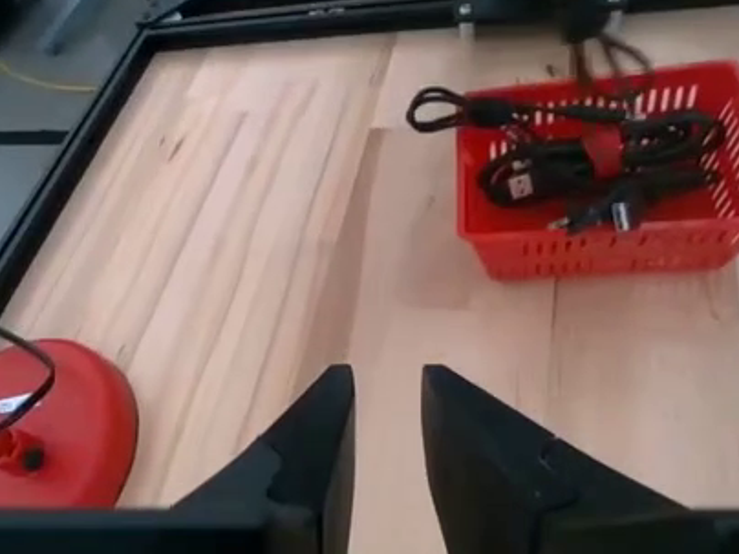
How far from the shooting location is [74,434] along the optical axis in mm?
325

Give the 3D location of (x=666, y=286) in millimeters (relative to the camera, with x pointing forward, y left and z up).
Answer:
(332, -162, -5)

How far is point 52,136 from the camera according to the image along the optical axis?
2077 millimetres

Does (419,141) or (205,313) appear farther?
(419,141)

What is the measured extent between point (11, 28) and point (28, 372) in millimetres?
2939

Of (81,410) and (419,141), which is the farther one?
(419,141)

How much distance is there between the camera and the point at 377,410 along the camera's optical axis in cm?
32.5

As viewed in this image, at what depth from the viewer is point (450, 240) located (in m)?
0.379

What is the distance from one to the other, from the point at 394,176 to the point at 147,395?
0.221m

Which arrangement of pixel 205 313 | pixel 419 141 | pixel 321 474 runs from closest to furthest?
pixel 321 474, pixel 205 313, pixel 419 141

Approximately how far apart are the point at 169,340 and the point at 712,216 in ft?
1.094

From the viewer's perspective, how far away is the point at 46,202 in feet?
1.544

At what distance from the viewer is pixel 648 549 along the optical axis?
43 mm

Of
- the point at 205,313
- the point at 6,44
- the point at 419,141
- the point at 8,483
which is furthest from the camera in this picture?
the point at 6,44

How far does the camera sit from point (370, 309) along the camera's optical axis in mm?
363

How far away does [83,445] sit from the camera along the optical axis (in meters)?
0.321

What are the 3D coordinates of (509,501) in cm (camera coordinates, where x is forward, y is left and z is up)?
(6.7, -1.6, -2.5)

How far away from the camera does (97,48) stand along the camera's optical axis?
92.72 inches

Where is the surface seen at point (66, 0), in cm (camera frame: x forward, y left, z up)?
(266.0, 139.1, 126.8)

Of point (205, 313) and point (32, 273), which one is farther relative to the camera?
point (32, 273)

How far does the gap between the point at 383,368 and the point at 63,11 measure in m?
2.936

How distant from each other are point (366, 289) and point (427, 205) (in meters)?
0.074

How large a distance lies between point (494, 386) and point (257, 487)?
272mm
